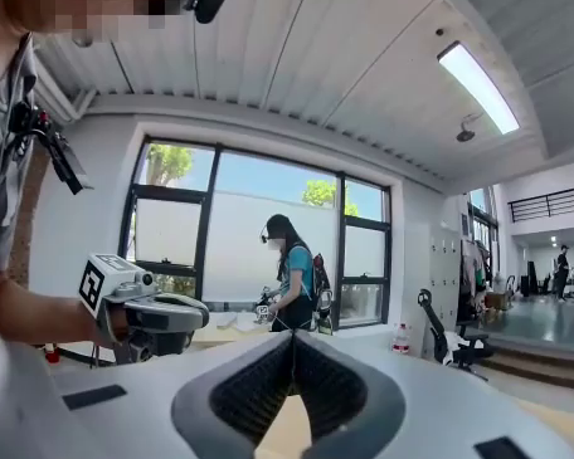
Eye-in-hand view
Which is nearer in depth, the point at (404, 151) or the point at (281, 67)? point at (281, 67)
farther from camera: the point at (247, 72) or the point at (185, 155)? point at (185, 155)
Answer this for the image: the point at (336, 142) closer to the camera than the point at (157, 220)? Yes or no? No
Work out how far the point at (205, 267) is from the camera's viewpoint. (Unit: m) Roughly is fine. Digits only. 2.0
